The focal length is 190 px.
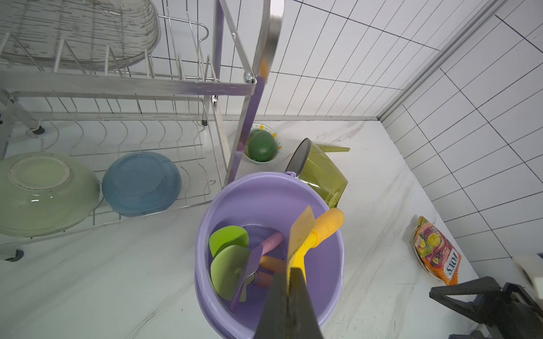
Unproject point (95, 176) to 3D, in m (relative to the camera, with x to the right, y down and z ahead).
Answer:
(-0.297, 0.010, 0.304)

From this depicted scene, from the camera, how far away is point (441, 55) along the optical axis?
64.6 centimetres

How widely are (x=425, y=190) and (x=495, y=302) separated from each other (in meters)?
0.579

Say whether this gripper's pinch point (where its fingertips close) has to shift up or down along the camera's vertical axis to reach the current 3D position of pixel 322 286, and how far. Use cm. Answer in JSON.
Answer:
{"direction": "down", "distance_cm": 11.6}

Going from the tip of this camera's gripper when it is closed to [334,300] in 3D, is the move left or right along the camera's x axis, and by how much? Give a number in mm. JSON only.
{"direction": "right", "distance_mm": 71}

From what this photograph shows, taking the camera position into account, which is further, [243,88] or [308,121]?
[308,121]

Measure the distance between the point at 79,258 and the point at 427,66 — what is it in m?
1.049

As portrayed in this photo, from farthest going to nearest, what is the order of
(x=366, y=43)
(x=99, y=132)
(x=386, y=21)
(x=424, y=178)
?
(x=424, y=178), (x=366, y=43), (x=386, y=21), (x=99, y=132)

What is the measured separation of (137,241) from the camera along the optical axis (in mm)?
345

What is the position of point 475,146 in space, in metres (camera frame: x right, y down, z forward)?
(0.619, -0.073, 0.608)

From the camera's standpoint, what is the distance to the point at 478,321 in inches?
9.98

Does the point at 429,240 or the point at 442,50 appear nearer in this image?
the point at 429,240

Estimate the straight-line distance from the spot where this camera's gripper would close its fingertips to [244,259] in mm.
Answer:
253

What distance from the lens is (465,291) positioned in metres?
0.263

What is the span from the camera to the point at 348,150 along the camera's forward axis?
682 millimetres

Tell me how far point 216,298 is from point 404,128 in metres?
0.863

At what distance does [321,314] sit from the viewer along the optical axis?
9.58 inches

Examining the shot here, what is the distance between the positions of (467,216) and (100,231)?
39.44 inches

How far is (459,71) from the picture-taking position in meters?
0.613

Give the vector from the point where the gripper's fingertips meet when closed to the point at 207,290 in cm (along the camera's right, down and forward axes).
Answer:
(-7.9, 7.0, 10.9)

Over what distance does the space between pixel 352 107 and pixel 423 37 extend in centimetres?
27.6

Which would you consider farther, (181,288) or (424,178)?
(424,178)

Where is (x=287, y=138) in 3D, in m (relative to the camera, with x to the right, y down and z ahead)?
(0.021, -0.094, 0.606)

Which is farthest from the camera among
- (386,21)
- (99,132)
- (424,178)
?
(424,178)

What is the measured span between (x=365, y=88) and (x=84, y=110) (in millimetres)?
786

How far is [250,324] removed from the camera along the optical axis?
0.200 ft

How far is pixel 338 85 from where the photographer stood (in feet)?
2.075
